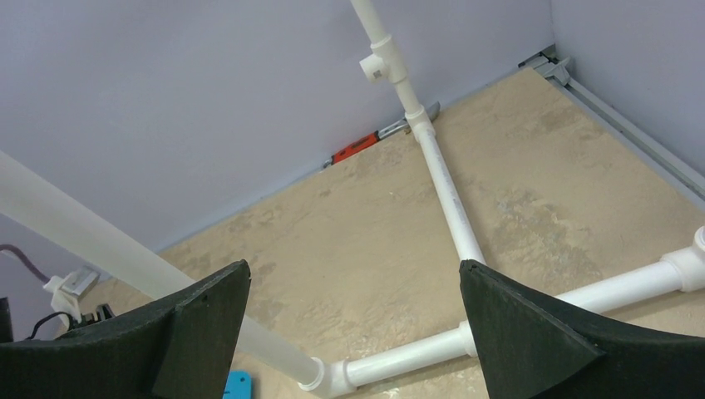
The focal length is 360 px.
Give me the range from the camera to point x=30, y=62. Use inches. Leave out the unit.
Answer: 21.6
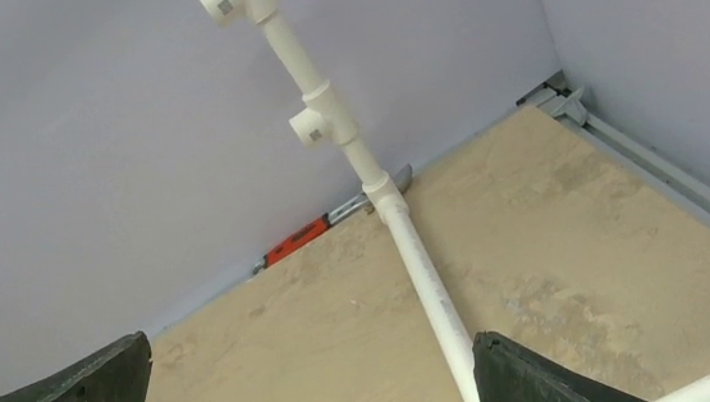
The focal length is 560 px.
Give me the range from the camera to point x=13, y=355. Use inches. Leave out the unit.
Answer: 28.6
